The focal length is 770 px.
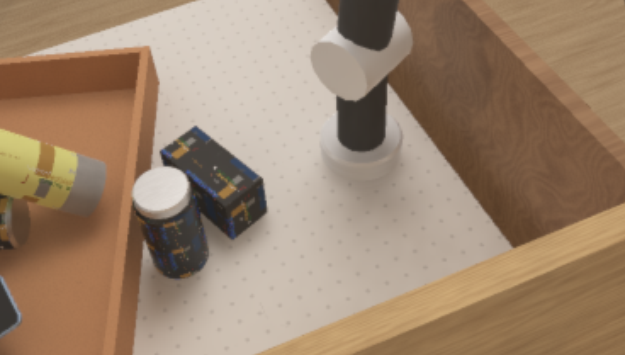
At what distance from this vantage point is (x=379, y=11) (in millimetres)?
823

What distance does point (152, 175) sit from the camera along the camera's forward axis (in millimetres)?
865

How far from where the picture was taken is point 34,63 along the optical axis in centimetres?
110.1

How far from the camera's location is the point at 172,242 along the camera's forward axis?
874 millimetres

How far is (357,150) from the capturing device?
3.318 ft

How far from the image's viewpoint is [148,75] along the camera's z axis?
1.084 meters

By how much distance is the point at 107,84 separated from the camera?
3.749 ft

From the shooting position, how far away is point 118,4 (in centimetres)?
259.5

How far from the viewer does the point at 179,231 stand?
86.5cm
